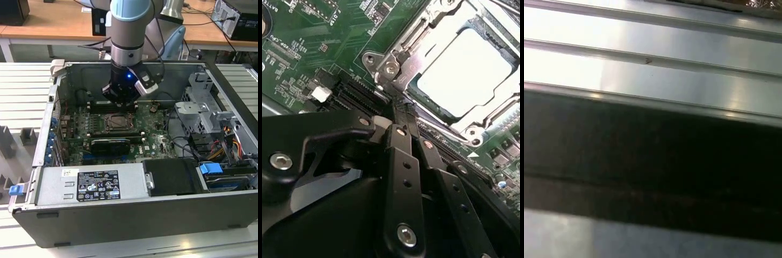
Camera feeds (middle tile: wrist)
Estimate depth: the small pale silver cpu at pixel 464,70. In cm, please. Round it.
Looks like 14 centimetres.
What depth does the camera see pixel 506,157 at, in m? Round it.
Around 0.18 metres.
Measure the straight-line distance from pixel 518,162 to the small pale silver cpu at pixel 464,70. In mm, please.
Roughly 92 millimetres.
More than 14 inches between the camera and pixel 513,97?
nope
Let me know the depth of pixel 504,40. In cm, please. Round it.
Maybe 13 centimetres.
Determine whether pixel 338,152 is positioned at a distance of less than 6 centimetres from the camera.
nope
